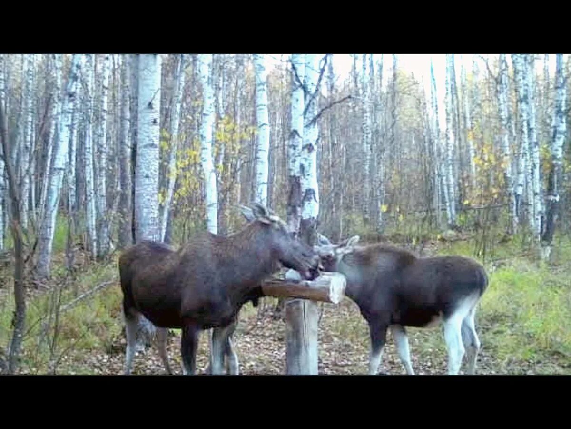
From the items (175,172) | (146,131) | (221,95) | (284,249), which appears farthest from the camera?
(221,95)

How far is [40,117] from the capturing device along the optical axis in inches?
797

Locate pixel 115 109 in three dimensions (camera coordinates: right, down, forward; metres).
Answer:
(-6.14, -3.78, 22.61)

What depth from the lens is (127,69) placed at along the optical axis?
1627 cm

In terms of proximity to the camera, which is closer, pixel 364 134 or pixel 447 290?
pixel 447 290

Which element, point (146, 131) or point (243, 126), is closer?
point (146, 131)

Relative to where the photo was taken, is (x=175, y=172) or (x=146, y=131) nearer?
(x=146, y=131)

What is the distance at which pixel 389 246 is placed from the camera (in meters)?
7.83

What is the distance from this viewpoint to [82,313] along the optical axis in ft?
27.8

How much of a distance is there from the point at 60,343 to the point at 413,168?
2199 cm

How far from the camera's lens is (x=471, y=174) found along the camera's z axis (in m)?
21.9

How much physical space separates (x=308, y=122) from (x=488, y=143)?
1273 centimetres

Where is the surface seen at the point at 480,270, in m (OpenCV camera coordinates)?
(2.20, 0.62, 7.05)

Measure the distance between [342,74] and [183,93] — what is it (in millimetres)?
9007

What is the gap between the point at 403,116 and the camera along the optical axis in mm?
39969

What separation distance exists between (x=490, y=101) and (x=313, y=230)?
28.1m

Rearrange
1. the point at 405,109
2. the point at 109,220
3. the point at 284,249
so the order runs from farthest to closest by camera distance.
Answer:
the point at 405,109 → the point at 109,220 → the point at 284,249

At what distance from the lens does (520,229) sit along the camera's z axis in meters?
16.5

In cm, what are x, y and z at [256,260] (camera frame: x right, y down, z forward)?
(-30, 46, 638)

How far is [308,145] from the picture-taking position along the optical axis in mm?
7211

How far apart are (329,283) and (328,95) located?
1980 centimetres

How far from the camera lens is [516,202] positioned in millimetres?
16562

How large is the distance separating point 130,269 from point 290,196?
1987 millimetres
